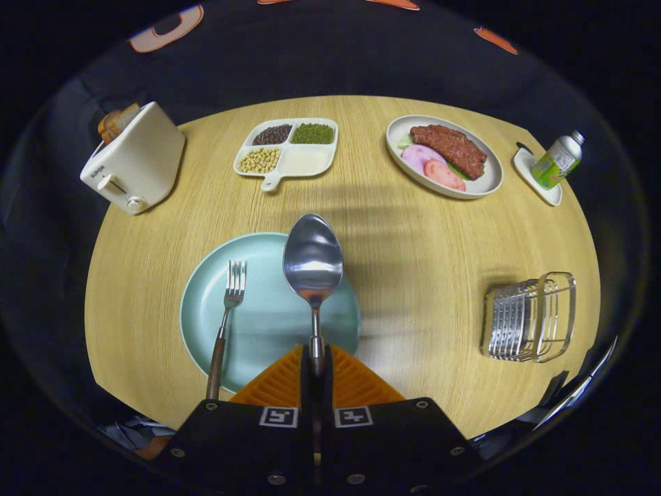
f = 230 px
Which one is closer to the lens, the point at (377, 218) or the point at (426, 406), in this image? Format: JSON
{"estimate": "point at (426, 406)"}

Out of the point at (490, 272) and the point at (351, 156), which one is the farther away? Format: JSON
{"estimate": "point at (351, 156)"}

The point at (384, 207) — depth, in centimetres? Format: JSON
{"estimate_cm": 29.4}

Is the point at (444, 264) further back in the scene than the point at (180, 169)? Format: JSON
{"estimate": false}

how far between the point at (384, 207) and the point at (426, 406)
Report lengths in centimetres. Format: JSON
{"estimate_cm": 27.2}

